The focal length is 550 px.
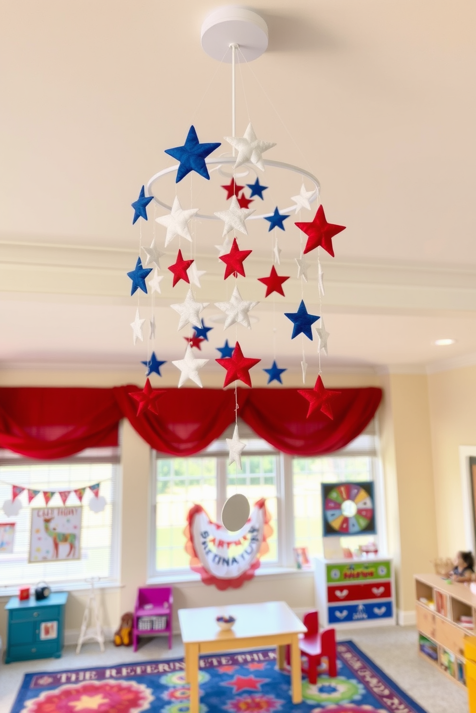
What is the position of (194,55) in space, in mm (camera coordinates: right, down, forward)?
(-97, -672, 1231)

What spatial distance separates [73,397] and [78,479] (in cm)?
81

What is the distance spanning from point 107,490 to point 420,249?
13.3 feet

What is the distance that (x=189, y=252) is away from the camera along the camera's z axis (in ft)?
8.13

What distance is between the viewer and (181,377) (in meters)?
1.19

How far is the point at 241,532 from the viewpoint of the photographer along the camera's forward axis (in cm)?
558

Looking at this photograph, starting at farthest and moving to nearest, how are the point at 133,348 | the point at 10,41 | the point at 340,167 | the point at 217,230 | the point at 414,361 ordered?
the point at 414,361
the point at 133,348
the point at 217,230
the point at 340,167
the point at 10,41

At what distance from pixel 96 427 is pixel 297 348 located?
6.80ft

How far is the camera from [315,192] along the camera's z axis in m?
1.31

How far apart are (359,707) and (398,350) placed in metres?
2.76

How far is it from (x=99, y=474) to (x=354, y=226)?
13.3 feet

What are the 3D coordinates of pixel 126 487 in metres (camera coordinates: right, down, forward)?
(-1.08, 1.27, 5.36)

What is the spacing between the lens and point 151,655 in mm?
4812

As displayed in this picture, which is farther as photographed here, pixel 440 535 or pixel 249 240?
pixel 440 535

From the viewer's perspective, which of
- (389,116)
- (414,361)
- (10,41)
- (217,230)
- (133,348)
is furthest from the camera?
(414,361)

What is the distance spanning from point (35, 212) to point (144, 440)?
361cm

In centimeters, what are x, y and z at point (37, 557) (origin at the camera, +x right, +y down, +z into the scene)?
(-187, 187, 512)

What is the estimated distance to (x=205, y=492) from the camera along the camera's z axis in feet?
18.5

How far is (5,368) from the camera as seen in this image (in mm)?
5238

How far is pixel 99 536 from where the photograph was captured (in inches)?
211

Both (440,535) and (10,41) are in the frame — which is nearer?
(10,41)

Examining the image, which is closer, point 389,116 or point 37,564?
point 389,116

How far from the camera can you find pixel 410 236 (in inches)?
91.6
